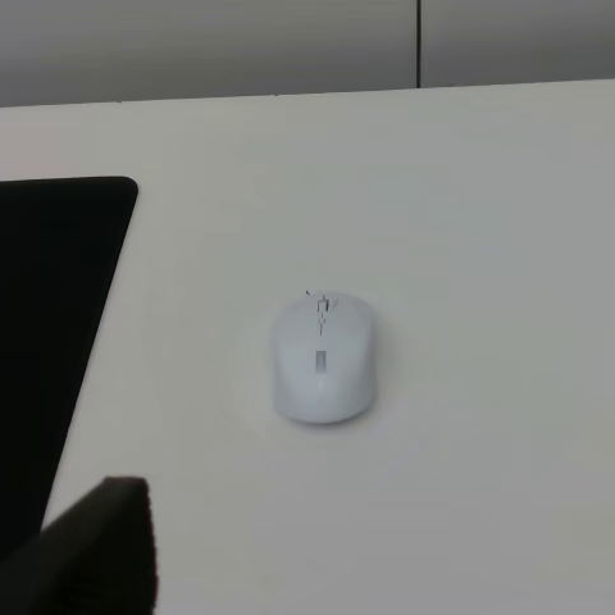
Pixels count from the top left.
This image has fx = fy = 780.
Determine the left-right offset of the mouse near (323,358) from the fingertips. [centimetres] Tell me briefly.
About 2.0 cm to the left, I think.
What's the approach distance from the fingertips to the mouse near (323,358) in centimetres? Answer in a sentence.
It's 28.9 cm.
